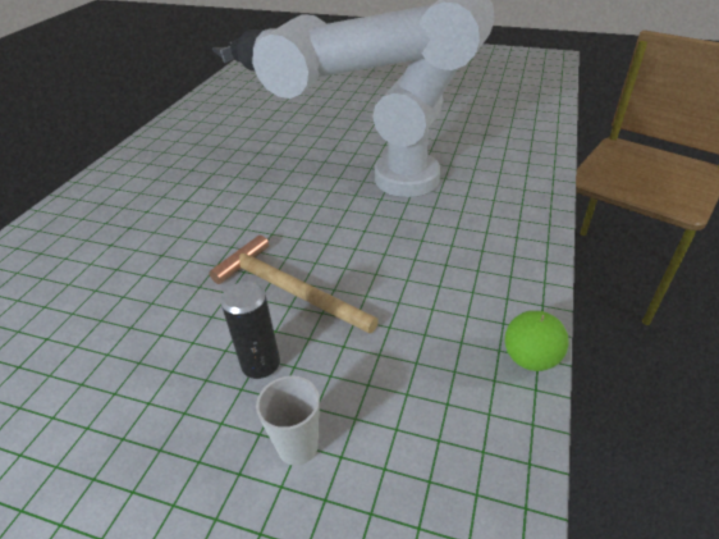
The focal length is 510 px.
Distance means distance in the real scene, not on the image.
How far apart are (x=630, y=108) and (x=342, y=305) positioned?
1637mm

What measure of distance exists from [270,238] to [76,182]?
1.568 ft

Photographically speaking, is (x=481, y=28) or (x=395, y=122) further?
(x=395, y=122)

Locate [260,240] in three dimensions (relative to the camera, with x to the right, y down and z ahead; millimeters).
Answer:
(-167, -49, 871)

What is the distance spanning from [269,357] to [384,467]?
20.0 cm

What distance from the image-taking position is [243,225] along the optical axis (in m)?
0.946

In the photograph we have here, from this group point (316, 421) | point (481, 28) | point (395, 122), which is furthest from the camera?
point (395, 122)

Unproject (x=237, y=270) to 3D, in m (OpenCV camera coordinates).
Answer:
(-0.199, 0.002, 0.842)

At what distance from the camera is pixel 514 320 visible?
26.19 inches

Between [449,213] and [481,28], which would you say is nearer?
[481,28]

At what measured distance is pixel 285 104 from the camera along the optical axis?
1.336m

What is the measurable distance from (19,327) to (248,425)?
40.9 cm

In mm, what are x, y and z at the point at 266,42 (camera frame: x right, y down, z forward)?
(-142, -347, 793)

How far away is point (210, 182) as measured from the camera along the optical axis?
3.487ft

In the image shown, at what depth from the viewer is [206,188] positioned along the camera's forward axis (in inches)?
41.15

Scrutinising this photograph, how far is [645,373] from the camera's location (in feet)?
5.567

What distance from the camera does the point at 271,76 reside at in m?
0.827

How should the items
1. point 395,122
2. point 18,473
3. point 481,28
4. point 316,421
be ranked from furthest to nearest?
point 395,122 → point 481,28 → point 18,473 → point 316,421

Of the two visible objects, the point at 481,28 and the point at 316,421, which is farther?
the point at 481,28

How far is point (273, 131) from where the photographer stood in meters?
1.225

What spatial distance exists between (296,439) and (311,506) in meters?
0.079

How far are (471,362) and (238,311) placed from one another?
31.5 centimetres

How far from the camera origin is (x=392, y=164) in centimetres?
99.3
